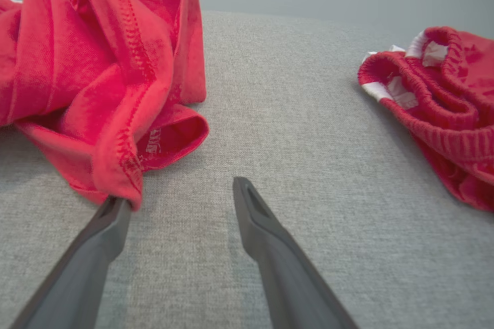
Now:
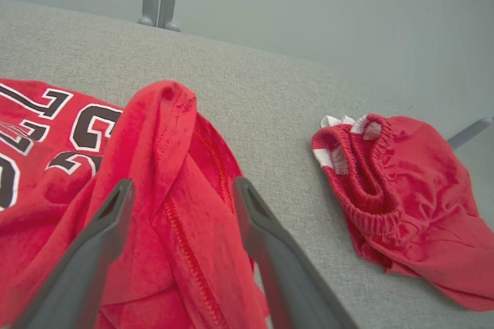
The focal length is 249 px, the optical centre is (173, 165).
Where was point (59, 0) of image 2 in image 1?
hidden
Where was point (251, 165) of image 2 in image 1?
[286, 107]
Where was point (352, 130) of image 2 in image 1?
[408, 54]
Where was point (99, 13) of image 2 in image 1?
hidden
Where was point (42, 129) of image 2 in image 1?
hidden
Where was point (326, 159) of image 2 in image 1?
[383, 92]
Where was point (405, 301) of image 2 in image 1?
out of view
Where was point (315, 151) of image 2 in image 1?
[365, 86]
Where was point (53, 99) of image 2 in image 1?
hidden
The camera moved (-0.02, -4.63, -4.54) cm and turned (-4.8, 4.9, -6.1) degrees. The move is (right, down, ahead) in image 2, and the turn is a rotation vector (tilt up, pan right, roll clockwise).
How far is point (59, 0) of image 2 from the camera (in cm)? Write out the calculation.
Match in image 1: hidden, so can't triangulate
Depth ≈ 57.3 cm
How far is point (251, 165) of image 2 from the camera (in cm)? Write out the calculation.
Match in image 1: (286, 107)
Lens distortion: small
Corrected for the turn = (286, 107) rotated by (4.8, -4.9, 6.1) degrees = (270, 98)
Disparity in y = 98 - 165 = -67 px
Pixels from centre = 98 - 165 = -67 px
Depth = (focal length × move down - pixels from centre × move ahead) / disparity = (249 × (-4.63) - (-67) × (-4.54)) / (-67) = (-1152.87 - 304.18) / (-67) = -1457.05 / (-67) = 21.7 cm
